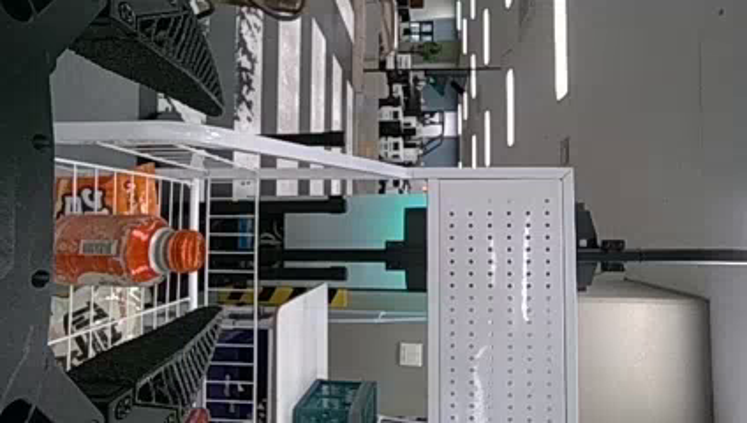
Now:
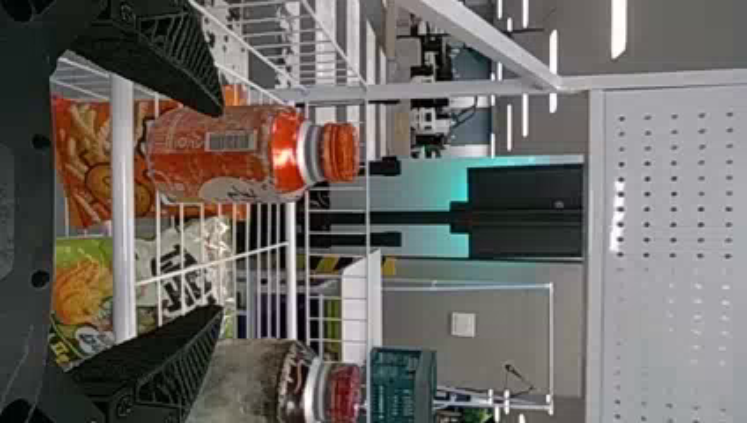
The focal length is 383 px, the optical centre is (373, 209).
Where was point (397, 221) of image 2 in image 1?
[341, 258]
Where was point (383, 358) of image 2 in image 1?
[326, 390]
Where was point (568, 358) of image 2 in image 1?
hidden
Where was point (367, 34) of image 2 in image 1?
[333, 69]
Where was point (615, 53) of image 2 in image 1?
[560, 94]
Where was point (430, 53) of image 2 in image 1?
[398, 85]
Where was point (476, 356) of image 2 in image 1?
[423, 385]
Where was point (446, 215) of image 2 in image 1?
[382, 254]
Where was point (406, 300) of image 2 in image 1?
[353, 332]
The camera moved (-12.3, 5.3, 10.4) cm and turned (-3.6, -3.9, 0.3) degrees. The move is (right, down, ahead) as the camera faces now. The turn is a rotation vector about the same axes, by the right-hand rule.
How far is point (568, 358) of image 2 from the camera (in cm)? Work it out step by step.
Match in image 1: hidden, so can't triangulate
Depth ≈ 192.8 cm
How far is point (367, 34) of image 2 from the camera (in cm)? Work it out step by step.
Match in image 1: (333, 69)
Lens distortion: small
Corrected for the turn = (333, 69) rotated by (3.6, 3.9, -0.3) degrees = (358, 42)
Shift in x = 358 − 367 = -9 px, too small to triangulate
Depth ≈ 493.7 cm
